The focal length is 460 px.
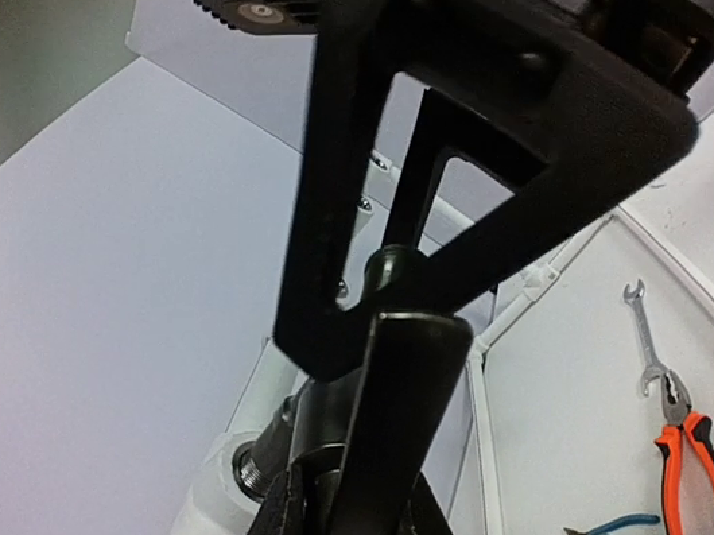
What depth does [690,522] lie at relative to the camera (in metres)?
0.294

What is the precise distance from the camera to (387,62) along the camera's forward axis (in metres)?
0.071

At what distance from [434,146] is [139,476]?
0.558 meters

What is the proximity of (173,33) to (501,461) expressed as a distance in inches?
38.59

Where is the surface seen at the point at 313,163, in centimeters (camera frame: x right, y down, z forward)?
(-0.8, -1.8, 7.9)

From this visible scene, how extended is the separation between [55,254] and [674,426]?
81.4cm

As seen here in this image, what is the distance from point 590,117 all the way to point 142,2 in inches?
39.53

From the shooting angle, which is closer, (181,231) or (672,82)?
(672,82)

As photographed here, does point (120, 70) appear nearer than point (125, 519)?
No

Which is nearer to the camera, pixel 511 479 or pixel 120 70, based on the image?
pixel 511 479

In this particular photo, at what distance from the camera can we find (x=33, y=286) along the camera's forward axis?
0.548m

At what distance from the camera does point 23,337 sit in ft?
1.665

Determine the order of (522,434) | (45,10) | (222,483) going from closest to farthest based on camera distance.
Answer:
(222,483) → (522,434) → (45,10)

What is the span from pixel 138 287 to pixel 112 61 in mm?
622

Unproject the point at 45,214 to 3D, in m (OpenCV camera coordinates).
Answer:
(-0.492, -0.081, 0.607)

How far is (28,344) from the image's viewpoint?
1.666 ft

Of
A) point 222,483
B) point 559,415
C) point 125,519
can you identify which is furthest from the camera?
point 559,415

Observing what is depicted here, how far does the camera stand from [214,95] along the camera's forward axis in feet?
2.914

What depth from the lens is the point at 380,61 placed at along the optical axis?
70 millimetres

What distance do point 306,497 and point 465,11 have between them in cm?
9.3

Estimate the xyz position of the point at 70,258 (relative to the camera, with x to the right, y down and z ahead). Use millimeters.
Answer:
(-429, -12, 597)

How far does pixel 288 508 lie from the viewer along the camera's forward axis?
3.01 inches

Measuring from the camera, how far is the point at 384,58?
7.0 centimetres
